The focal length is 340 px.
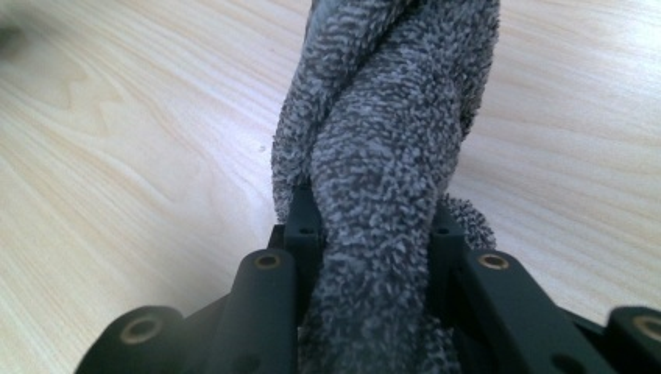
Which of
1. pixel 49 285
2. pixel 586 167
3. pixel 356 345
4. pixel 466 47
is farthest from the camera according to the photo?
pixel 49 285

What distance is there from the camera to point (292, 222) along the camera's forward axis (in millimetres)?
79

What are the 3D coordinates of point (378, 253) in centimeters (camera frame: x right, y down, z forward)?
(1.0, 1.3, 6.7)

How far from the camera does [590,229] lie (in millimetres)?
137

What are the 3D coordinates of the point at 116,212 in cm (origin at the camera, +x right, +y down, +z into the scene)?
(-11.4, 1.4, 17.9)

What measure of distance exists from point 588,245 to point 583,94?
73mm

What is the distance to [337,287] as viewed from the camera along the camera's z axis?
0.067 metres

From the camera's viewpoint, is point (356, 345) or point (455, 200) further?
point (455, 200)

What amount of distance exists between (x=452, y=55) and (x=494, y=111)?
9.6cm

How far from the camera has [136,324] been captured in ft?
0.190

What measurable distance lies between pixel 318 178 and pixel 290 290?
2.8 centimetres

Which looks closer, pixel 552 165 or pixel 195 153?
pixel 552 165

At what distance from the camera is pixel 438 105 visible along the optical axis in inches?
3.12

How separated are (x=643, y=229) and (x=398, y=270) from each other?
5.06 inches

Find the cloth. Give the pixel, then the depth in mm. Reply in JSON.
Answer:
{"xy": [382, 156], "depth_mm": 73}

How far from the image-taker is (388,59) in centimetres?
8.0

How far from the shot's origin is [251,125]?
0.609ft

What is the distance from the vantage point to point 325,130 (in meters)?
0.082
